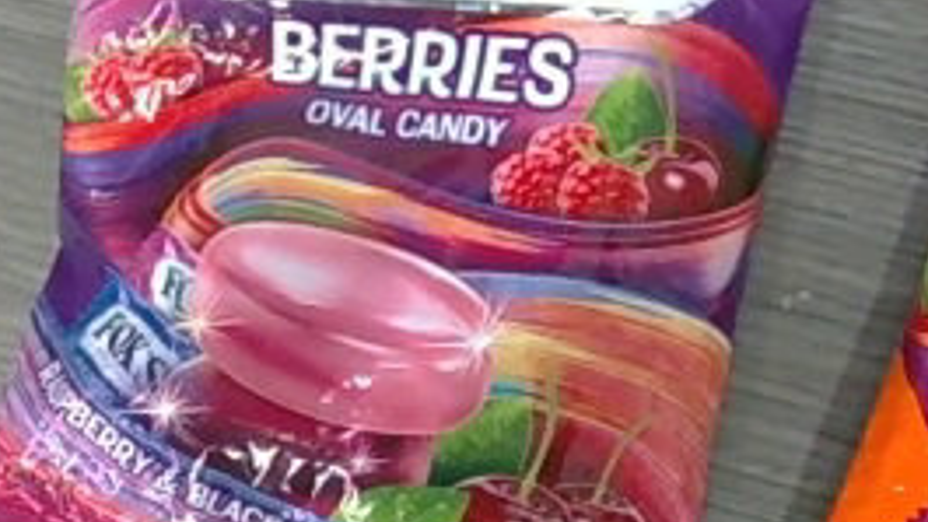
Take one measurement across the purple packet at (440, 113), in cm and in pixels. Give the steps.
Physical size ≈ 12.1 cm
Edges: (76, 29), (758, 188)
Size in pixels = √((758 - 76)² + (188 - 29)²) = 700 px
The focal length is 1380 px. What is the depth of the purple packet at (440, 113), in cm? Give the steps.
Depth = focal length · physical size / size in pixels = 1380 · 12.1 / 700 = 23.9 cm
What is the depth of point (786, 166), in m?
0.233
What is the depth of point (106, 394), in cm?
23.9
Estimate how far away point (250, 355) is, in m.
0.230
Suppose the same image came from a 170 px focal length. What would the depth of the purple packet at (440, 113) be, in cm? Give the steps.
Depth = focal length · physical size / size in pixels = 170 · 12.1 / 700 = 2.9 cm
